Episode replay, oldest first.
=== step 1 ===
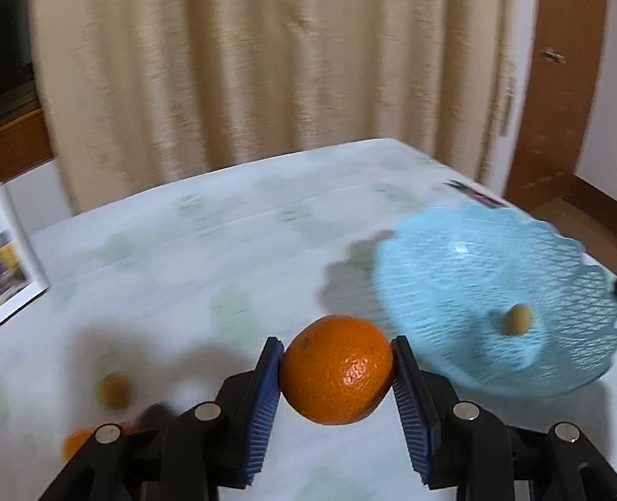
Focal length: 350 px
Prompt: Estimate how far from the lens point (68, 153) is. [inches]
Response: 19.7 in

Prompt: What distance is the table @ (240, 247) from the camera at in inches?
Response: 14.5 in

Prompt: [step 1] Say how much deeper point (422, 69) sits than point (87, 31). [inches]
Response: 12.8 in

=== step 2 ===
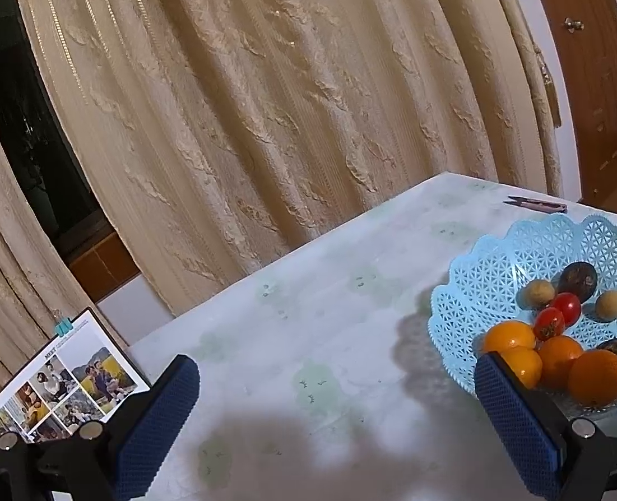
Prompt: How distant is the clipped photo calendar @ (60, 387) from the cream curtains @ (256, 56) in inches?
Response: 27.8 in

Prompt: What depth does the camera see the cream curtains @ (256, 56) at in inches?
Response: 25.8 in

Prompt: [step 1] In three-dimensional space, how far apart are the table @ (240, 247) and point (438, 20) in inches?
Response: 29.4 in

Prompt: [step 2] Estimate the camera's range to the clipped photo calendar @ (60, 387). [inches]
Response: 13.8 in

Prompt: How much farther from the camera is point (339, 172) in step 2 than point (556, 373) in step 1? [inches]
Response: 21.5 in

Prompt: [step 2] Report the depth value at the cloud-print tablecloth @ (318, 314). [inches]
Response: 16.0 in

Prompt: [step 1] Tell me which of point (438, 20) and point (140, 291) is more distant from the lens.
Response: Point (438, 20)

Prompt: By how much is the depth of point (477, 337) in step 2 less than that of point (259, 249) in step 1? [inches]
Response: 4.5 in

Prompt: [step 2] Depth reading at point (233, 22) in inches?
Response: 24.3 in

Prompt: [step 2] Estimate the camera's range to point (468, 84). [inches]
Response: 28.9 in

